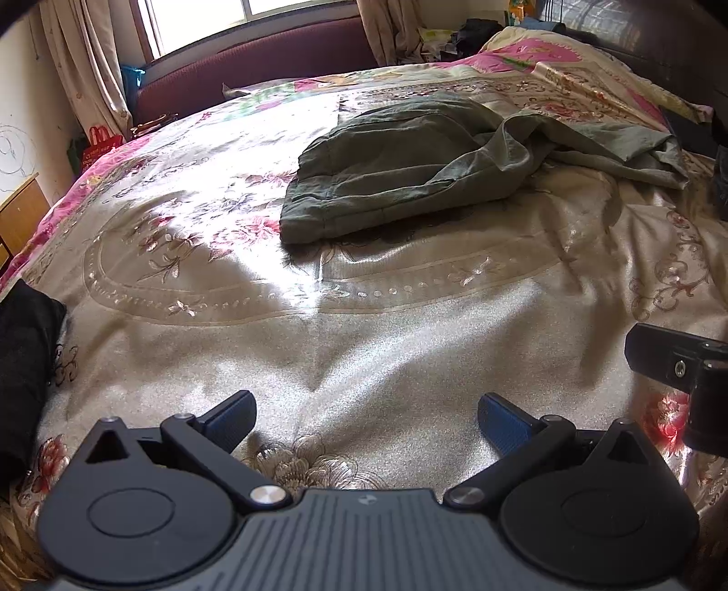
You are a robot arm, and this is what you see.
Input: Now determine: the spot at pixel 594,473 or the spot at pixel 268,390, which is farther from the camera?
Output: The more distant is the spot at pixel 268,390.
Input: As seen in the photo, which lies farther from the camera: the spot at pixel 185,148 or the spot at pixel 366,147?
Output: The spot at pixel 185,148 is deeper.
Input: Looking at this photo, what's the depth of the spot at pixel 306,579?
Output: I'd say 0.039 m.
Input: Could you estimate how far the spot at pixel 334,200 is from the camera?
Output: About 0.270 m.
Input: Let me know whether the spot at pixel 315,403 is farther from the camera than 0.09 m.
Output: yes
